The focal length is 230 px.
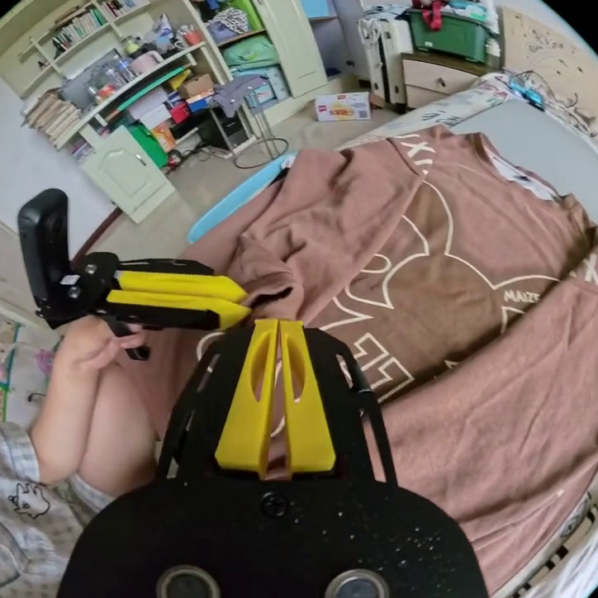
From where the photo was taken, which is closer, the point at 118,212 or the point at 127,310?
the point at 127,310

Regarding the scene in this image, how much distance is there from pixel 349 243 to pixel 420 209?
13.4 centimetres

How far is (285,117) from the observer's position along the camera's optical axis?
1.992 metres

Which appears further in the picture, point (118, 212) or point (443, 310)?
point (118, 212)

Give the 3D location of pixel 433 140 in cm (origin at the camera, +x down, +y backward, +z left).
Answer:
(-35.8, -41.9, -30.4)

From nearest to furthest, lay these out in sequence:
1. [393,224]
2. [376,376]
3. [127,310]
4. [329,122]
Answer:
[127,310] → [376,376] → [393,224] → [329,122]

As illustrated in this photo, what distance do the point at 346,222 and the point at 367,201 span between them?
0.061 meters

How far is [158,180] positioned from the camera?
1699 mm

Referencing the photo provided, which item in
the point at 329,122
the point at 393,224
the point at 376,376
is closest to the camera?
the point at 376,376

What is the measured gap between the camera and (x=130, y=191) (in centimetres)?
157.8

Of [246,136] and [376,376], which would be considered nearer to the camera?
[376,376]

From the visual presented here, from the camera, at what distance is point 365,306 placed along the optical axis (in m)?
0.278

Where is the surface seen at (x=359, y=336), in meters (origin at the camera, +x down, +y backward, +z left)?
(0.041, -0.261, -0.070)

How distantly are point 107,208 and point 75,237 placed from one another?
1.699 ft

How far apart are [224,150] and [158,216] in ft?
2.854

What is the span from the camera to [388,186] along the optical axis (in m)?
0.375

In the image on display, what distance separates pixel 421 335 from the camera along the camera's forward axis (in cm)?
24.5

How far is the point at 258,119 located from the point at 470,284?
228.6 cm

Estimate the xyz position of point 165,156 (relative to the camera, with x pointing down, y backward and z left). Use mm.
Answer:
(-1411, -1814, 1225)

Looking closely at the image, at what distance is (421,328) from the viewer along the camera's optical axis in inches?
9.81

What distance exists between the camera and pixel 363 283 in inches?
11.54

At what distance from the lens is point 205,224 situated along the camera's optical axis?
0.895 meters

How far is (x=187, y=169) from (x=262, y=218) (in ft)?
7.453
